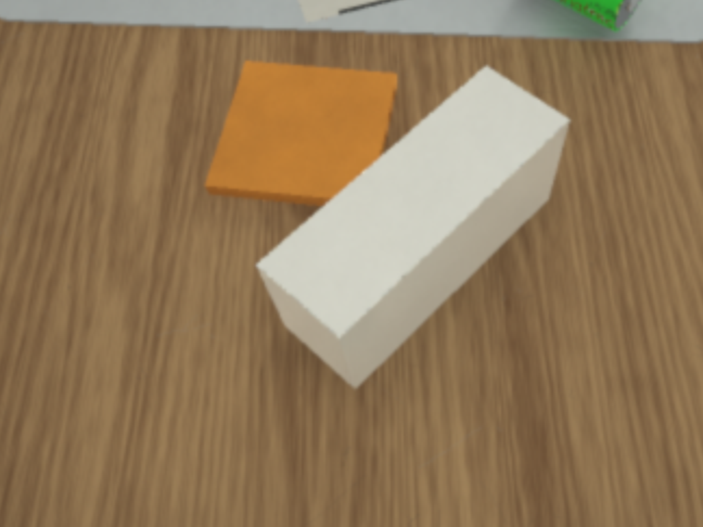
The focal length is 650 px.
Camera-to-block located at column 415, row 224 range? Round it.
20 centimeters
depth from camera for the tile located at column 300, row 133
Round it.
28 centimeters
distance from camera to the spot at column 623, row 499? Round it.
19 centimeters
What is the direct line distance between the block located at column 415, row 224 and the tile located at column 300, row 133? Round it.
9 centimeters
